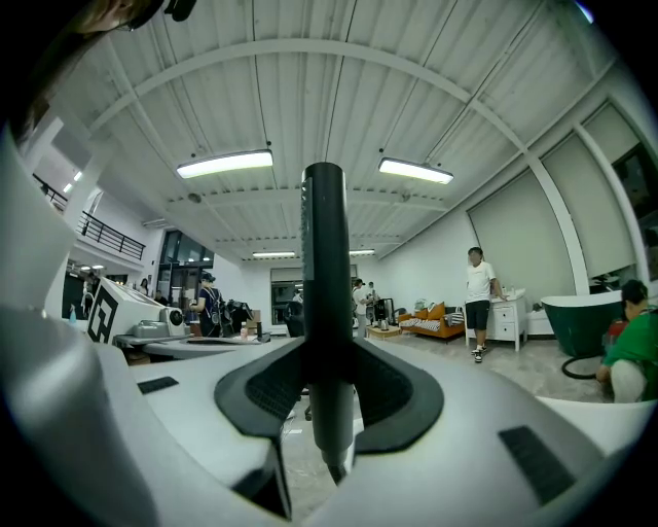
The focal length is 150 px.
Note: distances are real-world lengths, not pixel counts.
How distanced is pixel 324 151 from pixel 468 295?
117.04 inches

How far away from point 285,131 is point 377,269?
16.756 ft

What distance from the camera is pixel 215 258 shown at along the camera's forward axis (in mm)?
5245

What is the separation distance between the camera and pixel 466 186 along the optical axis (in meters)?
2.234

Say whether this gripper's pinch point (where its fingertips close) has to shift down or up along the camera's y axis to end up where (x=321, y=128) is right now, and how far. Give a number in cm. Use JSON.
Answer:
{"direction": "up", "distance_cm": 153.4}

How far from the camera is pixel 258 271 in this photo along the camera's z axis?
533.7 centimetres

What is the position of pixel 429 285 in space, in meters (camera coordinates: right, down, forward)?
(2.627, 0.661, 3.696)

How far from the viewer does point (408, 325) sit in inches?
137.14

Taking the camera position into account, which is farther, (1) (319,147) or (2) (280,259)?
(2) (280,259)

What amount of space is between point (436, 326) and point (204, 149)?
480.9 cm

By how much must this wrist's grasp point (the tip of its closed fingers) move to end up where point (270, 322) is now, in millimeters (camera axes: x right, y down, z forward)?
(-2064, 2097, 4873)

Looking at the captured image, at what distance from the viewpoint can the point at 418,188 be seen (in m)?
2.497

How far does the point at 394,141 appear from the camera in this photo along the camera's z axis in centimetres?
159.9

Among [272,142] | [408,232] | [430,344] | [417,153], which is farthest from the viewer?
[408,232]

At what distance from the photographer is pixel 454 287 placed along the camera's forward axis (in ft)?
9.568

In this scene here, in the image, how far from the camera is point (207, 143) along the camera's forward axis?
127.8 cm

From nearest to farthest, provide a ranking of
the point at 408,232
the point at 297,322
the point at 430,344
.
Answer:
the point at 297,322
the point at 430,344
the point at 408,232

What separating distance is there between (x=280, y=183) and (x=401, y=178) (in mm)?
1968

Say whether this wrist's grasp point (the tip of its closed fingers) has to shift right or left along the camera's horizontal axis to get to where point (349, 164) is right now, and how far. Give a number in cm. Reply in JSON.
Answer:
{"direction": "right", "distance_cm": 26.7}

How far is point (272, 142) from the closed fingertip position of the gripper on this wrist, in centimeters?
213.8

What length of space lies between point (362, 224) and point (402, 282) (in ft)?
8.126

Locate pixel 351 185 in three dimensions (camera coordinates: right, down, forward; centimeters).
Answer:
(34.1, -124.5, 241.1)

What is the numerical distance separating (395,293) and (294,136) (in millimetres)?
5318

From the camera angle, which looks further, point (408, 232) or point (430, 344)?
point (408, 232)

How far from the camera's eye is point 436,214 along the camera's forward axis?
10.311 feet

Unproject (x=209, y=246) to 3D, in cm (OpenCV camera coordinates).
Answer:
(-331.8, -39.1, 359.9)

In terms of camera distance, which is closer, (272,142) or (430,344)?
(272,142)
